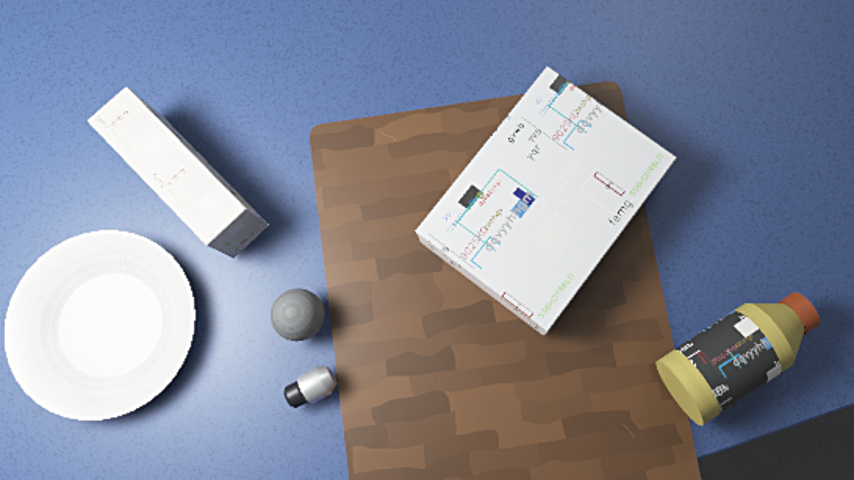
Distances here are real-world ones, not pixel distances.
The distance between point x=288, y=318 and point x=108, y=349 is 6.0 inches.
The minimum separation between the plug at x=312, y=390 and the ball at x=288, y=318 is 0.8 inches.
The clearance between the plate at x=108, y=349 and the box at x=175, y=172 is 1.2 inches.
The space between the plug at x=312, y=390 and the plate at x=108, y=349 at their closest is 3.1 inches.
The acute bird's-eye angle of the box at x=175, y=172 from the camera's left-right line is 46 deg.
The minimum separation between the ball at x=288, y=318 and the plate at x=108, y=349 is 2.3 inches.
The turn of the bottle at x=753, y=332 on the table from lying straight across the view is 31 deg.
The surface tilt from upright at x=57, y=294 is 61 deg.
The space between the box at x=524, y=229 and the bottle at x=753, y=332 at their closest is 3.0 inches.
